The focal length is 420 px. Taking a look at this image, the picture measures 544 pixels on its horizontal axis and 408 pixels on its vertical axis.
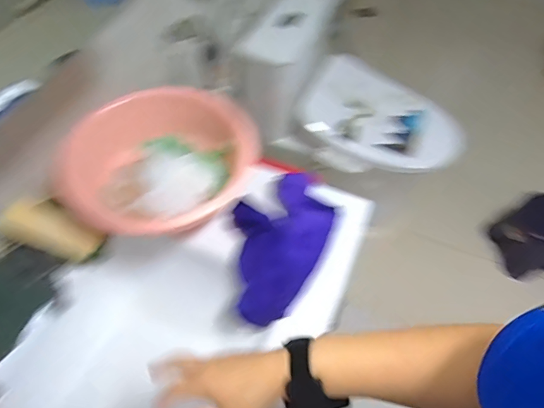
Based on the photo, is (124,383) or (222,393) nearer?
(222,393)

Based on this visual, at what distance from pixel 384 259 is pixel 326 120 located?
0.566 meters

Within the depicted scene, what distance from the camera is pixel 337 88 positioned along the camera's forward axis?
1.383m

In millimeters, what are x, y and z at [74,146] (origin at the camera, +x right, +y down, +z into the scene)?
(-319, -92, 682)

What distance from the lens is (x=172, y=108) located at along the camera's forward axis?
700 millimetres

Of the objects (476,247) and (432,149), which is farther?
(476,247)

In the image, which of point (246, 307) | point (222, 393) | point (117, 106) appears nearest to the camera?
point (222, 393)

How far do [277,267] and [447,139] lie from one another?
975 millimetres

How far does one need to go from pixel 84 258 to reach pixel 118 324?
0.383ft

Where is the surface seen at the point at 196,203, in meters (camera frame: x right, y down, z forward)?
(-0.117, 0.000, 0.655)

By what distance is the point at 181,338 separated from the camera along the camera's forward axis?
0.680 metres

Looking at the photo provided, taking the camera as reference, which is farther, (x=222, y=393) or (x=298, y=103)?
(x=298, y=103)

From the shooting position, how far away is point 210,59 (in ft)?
3.462

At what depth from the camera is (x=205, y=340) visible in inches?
27.20

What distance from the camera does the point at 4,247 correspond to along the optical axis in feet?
2.042

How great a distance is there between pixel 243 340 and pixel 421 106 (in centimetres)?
103.1

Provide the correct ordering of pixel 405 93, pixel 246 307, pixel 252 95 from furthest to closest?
pixel 405 93, pixel 252 95, pixel 246 307

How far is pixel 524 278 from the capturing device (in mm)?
1542

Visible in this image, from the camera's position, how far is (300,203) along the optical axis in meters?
0.683

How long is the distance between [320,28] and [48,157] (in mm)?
973

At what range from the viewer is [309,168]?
139.4 centimetres

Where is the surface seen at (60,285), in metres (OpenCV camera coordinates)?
(-0.305, 0.118, 0.611)

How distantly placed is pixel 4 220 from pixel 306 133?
0.893 m
